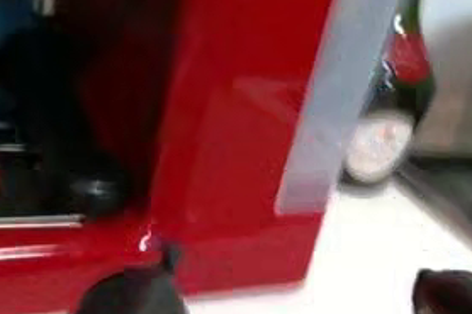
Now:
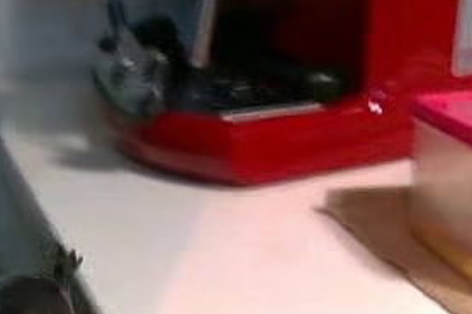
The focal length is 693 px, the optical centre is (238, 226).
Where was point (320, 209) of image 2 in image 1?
out of view
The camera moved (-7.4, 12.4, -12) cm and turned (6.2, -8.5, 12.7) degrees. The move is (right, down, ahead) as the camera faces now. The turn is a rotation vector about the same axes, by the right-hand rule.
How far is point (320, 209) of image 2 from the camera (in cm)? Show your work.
Same point in image 1: out of view, so can't triangulate
Depth ~ 39.9 cm
